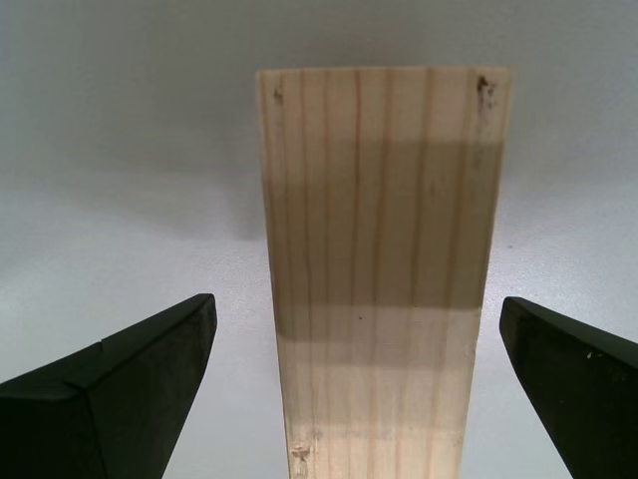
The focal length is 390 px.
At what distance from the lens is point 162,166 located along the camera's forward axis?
0.121m

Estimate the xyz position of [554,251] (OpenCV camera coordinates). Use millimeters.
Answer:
(78, 4, 132)

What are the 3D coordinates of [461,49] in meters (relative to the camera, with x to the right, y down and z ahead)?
(0.038, -0.054, 0.107)

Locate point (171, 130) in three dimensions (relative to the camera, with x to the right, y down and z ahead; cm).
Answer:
(-4.7, -3.4, 11.6)

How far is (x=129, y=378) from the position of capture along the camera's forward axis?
67 millimetres

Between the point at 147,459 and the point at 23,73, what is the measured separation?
0.111 m

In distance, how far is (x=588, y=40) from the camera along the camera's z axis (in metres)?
0.106

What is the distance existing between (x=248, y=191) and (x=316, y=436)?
2.90 inches

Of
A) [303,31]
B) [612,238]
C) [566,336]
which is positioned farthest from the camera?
[612,238]

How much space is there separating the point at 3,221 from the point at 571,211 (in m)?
0.189

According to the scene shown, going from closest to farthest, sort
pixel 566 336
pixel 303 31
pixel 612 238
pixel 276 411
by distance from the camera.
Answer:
pixel 566 336
pixel 303 31
pixel 612 238
pixel 276 411

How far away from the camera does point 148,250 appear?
13.2 cm

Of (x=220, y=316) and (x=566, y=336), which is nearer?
(x=566, y=336)

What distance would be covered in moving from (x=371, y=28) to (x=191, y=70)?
5.2 centimetres

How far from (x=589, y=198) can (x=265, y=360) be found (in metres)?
0.128

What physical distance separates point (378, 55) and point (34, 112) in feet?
0.338

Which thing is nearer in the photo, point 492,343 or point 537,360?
point 537,360

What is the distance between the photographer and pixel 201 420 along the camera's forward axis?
0.164 metres

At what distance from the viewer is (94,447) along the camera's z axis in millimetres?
60

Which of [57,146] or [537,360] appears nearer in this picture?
[537,360]

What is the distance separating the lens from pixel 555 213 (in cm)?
12.6

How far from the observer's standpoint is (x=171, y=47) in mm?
107

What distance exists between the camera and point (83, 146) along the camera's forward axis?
11.8 cm
